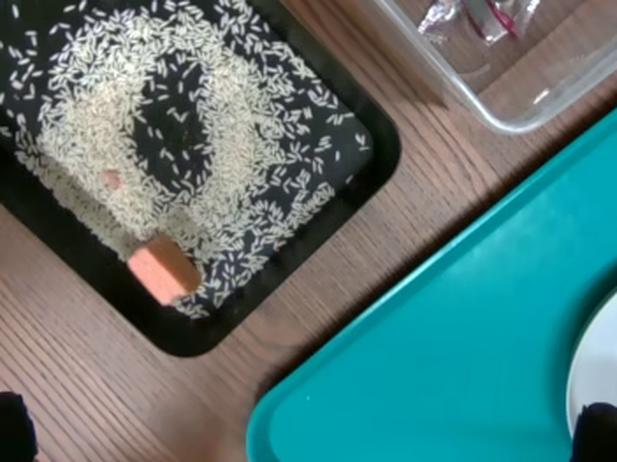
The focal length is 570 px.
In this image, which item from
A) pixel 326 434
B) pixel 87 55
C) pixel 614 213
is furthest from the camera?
pixel 326 434

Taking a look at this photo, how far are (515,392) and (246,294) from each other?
0.190 m

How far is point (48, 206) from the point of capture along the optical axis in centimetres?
34.8

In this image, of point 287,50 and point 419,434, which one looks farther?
point 419,434

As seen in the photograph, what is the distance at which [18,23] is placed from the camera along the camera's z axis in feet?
1.089

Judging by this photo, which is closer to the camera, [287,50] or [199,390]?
[287,50]

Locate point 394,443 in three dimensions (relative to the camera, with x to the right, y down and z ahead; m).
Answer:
(0.058, 0.143, 0.387)

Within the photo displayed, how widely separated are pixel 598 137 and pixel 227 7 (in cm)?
23.6

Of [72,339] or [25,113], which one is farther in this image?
[72,339]

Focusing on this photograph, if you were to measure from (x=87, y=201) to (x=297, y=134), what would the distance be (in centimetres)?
13.7

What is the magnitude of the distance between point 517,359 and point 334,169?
174mm

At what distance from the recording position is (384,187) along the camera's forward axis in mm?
357

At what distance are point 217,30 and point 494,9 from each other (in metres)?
0.159

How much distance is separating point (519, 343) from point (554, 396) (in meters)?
0.046

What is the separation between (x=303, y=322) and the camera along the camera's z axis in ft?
1.220

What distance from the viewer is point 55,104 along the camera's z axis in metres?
0.341

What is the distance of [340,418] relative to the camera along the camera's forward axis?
0.383 metres

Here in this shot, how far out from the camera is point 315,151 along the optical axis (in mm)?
349

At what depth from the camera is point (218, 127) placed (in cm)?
34.5

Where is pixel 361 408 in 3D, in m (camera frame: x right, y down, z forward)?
(0.035, 0.118, 0.382)

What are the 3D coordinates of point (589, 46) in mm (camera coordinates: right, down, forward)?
(169, -111, 341)

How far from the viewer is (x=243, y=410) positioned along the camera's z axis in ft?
1.254

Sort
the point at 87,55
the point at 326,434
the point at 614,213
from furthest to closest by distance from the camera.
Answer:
the point at 326,434 > the point at 614,213 > the point at 87,55
